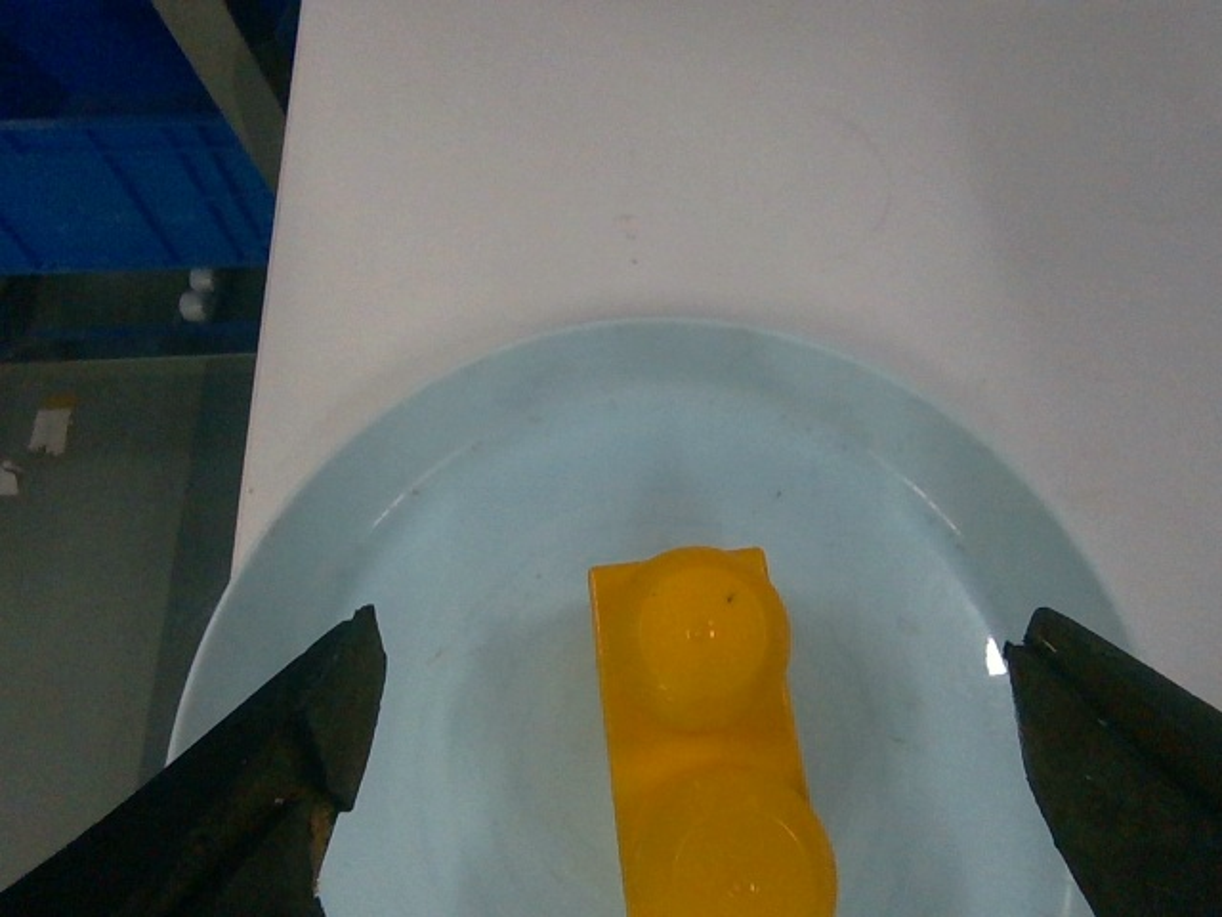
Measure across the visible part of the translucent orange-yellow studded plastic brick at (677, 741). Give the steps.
True span: about 2.8 cm
Opposite edges: (608, 750), (794, 728)
Span in the image = sqrt((794 - 608)^2 + (750 - 728)^2) = 187 px
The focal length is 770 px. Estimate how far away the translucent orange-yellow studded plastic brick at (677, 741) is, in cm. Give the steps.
Distance from the camera = focal length * true span / span in the image = 770 * 2.8 / 187 = 11.5 cm
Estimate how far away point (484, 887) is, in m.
0.145
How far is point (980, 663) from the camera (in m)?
0.159
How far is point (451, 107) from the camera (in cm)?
21.6
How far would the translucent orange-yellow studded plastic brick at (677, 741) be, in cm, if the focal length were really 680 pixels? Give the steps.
Distance from the camera = focal length * true span / span in the image = 680 * 2.8 / 187 = 10.2 cm
